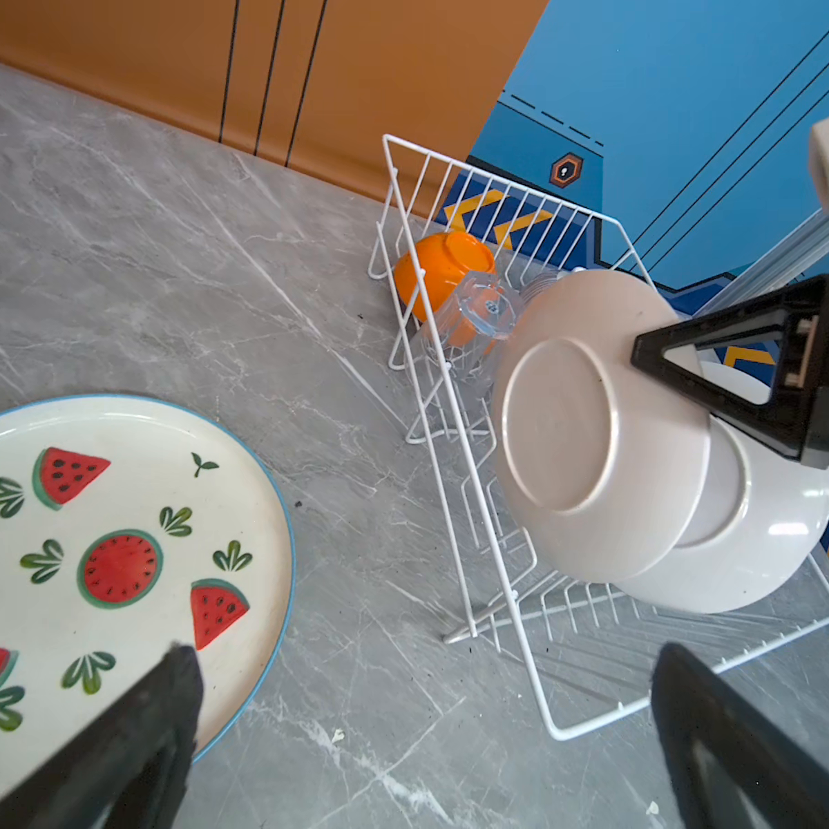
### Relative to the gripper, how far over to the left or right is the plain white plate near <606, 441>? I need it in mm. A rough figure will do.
99 mm to the right

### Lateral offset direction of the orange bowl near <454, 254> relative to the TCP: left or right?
right

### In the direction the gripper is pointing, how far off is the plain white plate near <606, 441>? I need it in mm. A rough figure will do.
about 156 mm

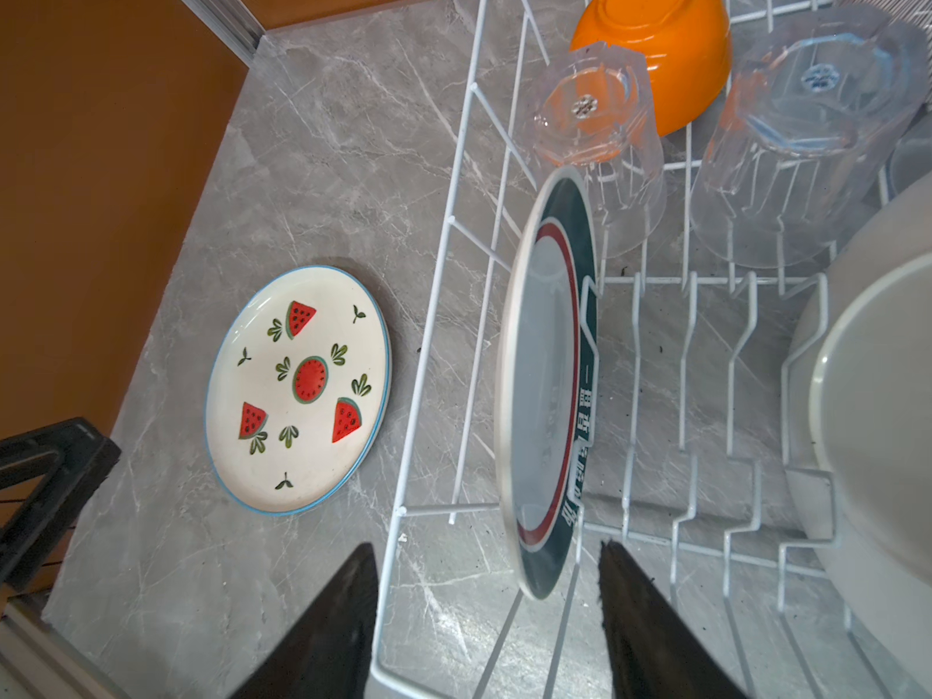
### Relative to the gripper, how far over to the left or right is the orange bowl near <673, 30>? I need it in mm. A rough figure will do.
117 mm to the right

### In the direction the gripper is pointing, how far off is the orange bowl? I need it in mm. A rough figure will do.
about 229 mm

